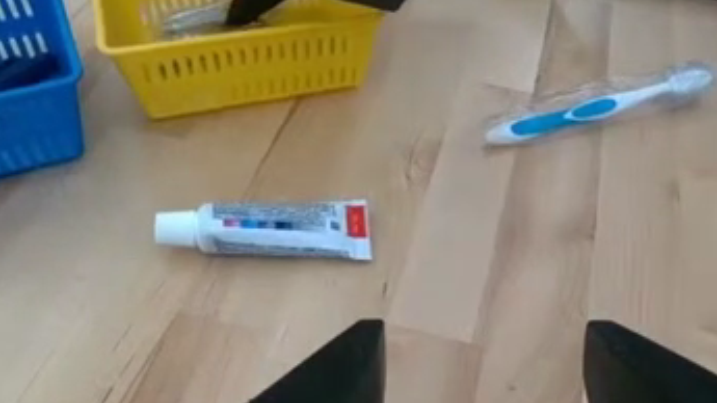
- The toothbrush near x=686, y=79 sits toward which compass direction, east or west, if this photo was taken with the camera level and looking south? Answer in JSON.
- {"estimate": "west"}
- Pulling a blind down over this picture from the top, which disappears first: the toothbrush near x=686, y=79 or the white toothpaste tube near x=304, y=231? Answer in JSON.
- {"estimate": "the toothbrush"}
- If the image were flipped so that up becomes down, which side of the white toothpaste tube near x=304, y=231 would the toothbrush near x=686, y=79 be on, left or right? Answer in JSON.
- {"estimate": "right"}
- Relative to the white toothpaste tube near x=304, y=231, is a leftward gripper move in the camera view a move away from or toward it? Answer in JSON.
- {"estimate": "toward"}
